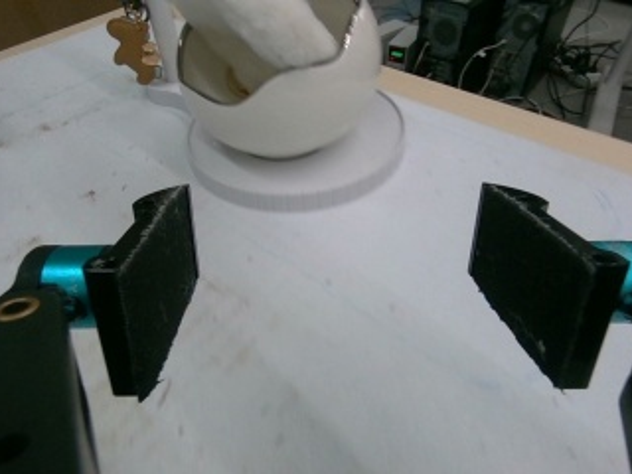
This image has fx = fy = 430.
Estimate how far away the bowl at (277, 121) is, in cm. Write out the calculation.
Physical size ≈ 12.4 cm
Edges: (186, 103), (380, 63)
Apparent size = √((380 - 186)² + (103 - 63)²) = 198 px
Distance from the camera = focal length × physical size / apparent size = 430 × 12.4 / 198 = 26.9 cm
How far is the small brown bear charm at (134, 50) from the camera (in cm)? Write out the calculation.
Physical size ≈ 3.4 cm
Edges: (115, 55), (154, 45)
Apparent size = √((154 - 115)² + (55 - 45)²) = 40 px
Distance from the camera = focal length × physical size / apparent size = 430 × 3.4 / 40 = 36.5 cm
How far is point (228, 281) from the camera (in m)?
0.248
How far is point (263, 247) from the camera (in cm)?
26.4
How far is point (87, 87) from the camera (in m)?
0.427
